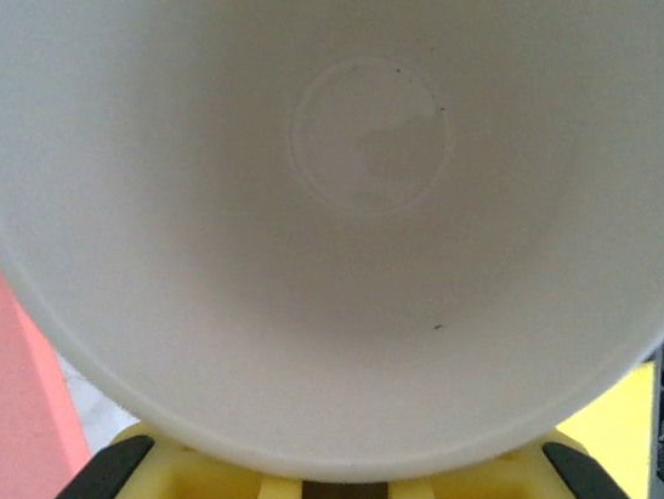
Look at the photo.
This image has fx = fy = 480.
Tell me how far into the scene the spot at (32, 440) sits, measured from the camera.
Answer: approximately 34.4 cm
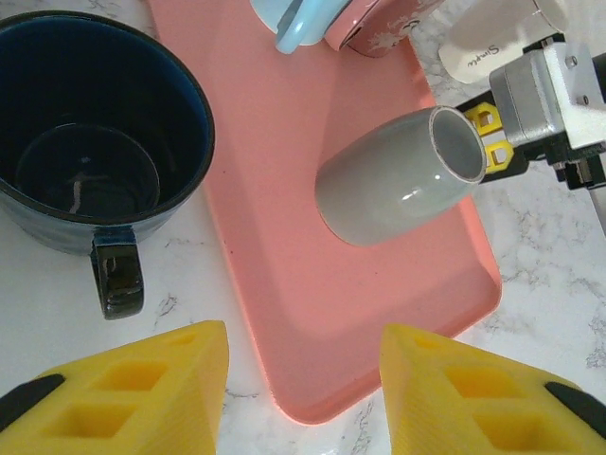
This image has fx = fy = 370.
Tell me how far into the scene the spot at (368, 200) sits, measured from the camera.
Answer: approximately 25.2 cm
